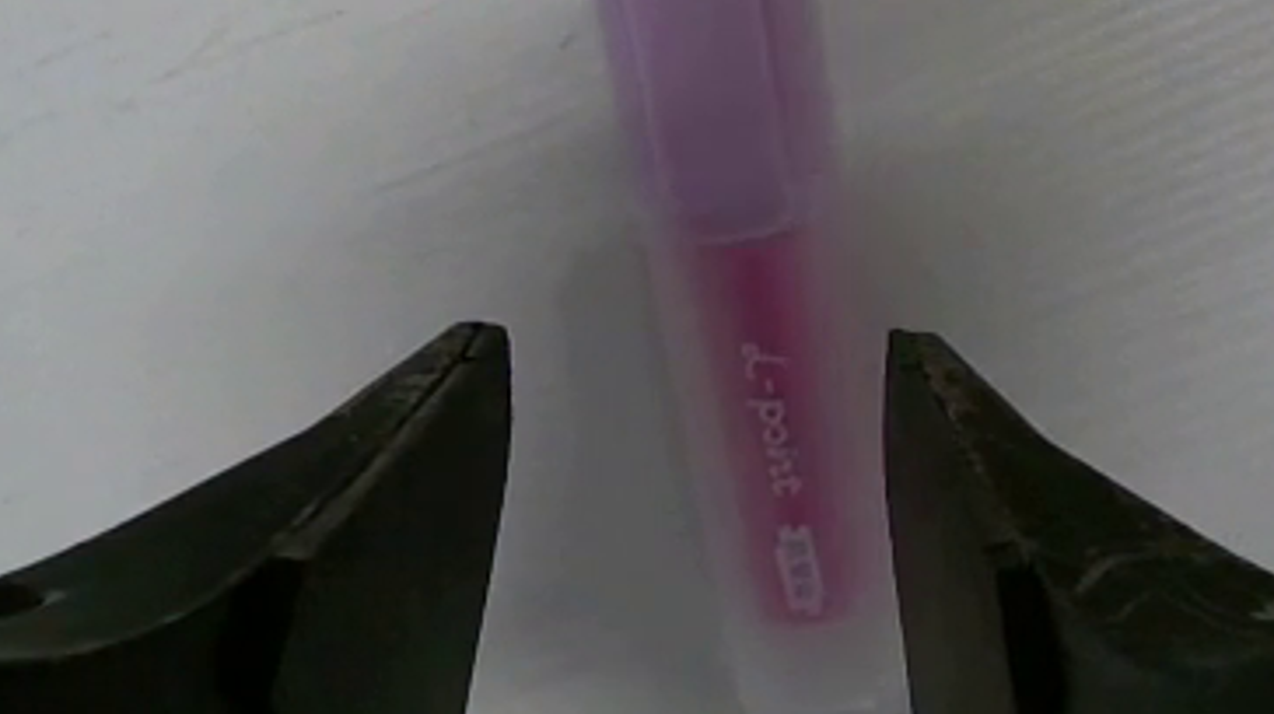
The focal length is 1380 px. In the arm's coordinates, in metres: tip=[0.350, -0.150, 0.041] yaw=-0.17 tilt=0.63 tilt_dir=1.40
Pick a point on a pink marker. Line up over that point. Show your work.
Pink marker: at (715, 159)
Where the gripper would land: (697, 304)
Error right in the image ≈ 0.003 m
Error up in the image ≈ 0.019 m
Image right, in the arm's axes = (cos(yaw), sin(yaw)) = (cos(-0.17), sin(-0.17)) = (0.986, -0.169)
Image up, in the arm's axes = (-sin(yaw), cos(yaw)) = (0.169, 0.986)
Move = error right × image right + error up × image up = 0.003 × (0.986, -0.169) + 0.019 × (0.169, 0.986) = (0.006, 0.018) m
Goal = tip + move = (0.350, -0.150) + (0.006, 0.018) = (0.356, -0.132) m
Distance to move = √(0.006² + 0.018²) = 0.019 m
Lined up to begin with (within 0.02 m)? 0.019 < 0.02, so yes
